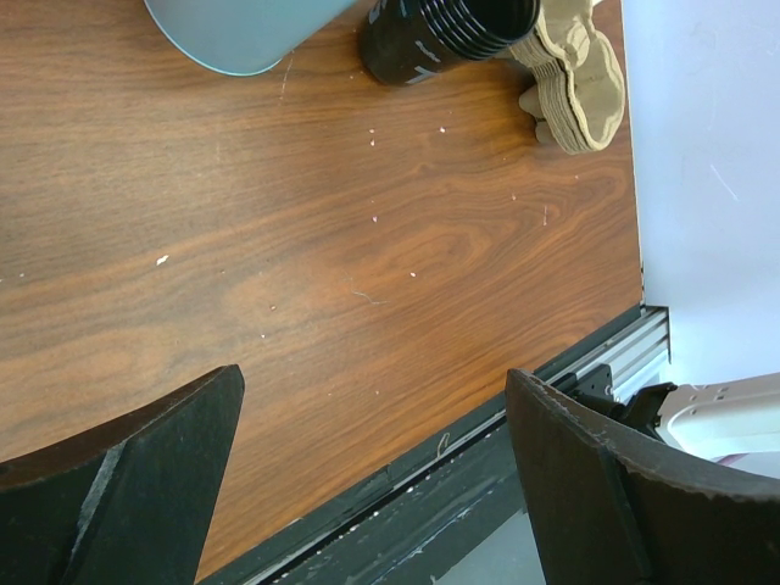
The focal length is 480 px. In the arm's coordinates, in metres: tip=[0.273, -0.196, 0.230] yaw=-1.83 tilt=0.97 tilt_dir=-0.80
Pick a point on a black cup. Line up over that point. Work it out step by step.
Black cup: pixel (410, 39)
Going straight down, the gripper lands at: (188, 318)
Offset right in the picture ≈ 0.135 m
Offset up in the picture ≈ 0.198 m
Picture right, in the arm's axes = (cos(yaw), sin(yaw)) = (cos(-1.83), sin(-1.83)) = (-0.256, -0.967)
Picture up, in the arm's axes = (-sin(yaw), cos(yaw)) = (0.967, -0.256)
Move = offset right · picture right + offset up · picture up = 0.135 · (-0.256, -0.967) + 0.198 · (0.967, -0.256) = (0.157, -0.181) m
Goal = tip + move = (0.273, -0.196) + (0.157, -0.181) = (0.430, -0.377) m
Distance to move = √(0.157² + (-0.181)²) = 0.240 m
Lined up already (within 0.02 m)? 0.240 ≥ 0.02, so no
